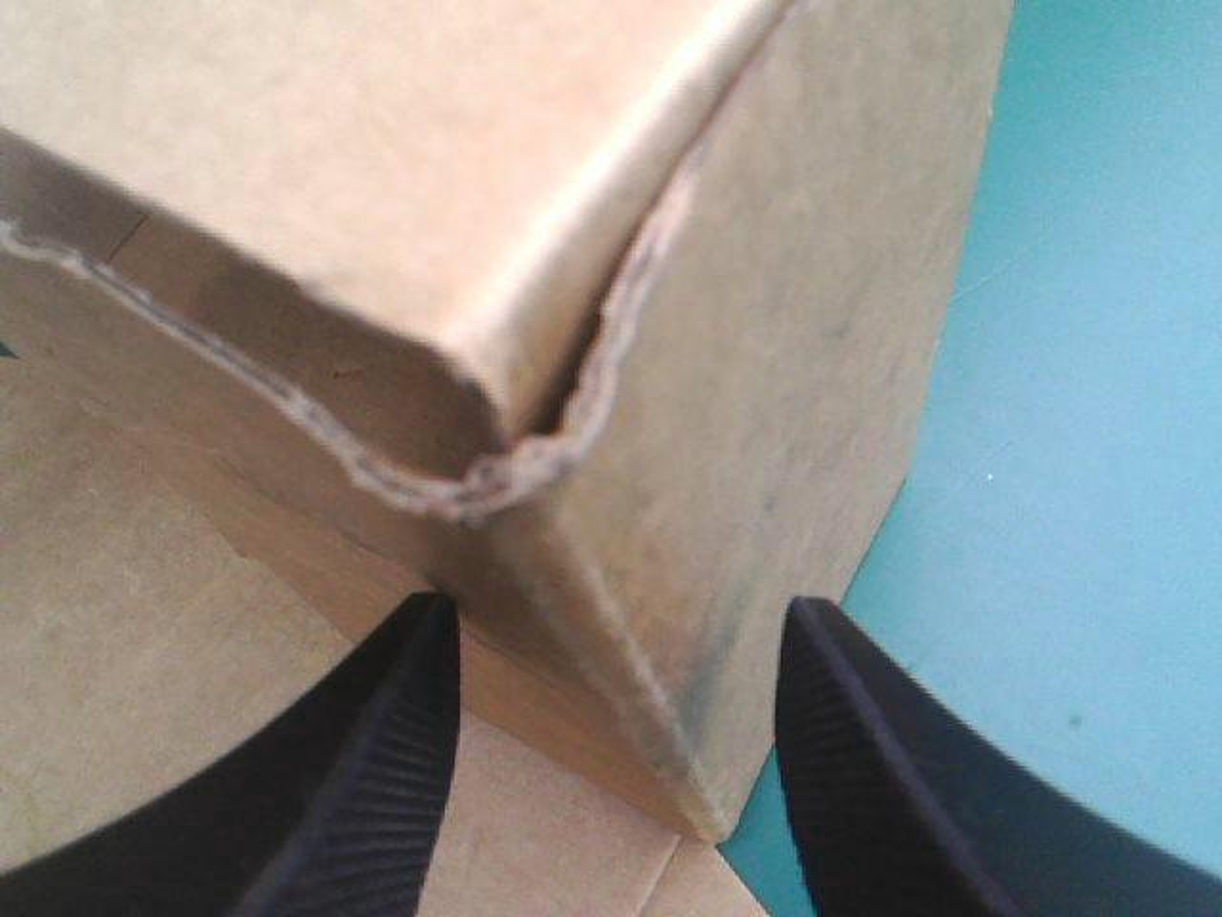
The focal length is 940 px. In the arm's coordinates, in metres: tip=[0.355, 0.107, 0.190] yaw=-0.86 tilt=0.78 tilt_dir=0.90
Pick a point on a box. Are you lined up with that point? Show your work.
Box: at (468, 319)
Going straight down, the gripper lands at: (619, 662)
Error right in the picture ≈ 0.001 m
Error up in the picture ≈ 0.012 m
Picture right, in the arm's axes = (cos(yaw), sin(yaw)) = (cos(-0.86), sin(-0.86)) = (0.652, -0.758)
Picture up, in the arm's axes = (-sin(yaw), cos(yaw)) = (0.758, 0.652)
Move = error right × picture right + error up × picture up = 0.001 × (0.652, -0.758) + 0.012 × (0.758, 0.652) = (0.010, 0.007) m
New position = tip + move = (0.355, 0.107) + (0.010, 0.007) = (0.365, 0.114) m
Distance to move = √(0.010² + 0.007²) = 0.012 m
Lined up (within 0.02 m)? 0.012 < 0.02, so yes
